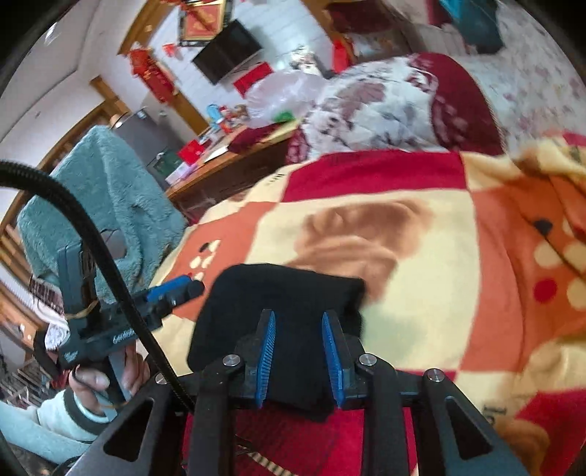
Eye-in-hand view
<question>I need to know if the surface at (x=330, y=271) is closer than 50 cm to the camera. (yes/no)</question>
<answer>Yes</answer>
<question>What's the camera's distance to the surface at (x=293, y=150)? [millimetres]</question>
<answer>533 mm</answer>
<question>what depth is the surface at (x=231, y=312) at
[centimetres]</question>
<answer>24.1 cm</answer>
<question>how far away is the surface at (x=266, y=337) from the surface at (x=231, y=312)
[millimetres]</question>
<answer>157 mm</answer>
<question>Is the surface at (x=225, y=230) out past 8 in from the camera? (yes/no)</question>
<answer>Yes</answer>
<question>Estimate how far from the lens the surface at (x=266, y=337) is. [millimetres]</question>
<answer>96 mm</answer>
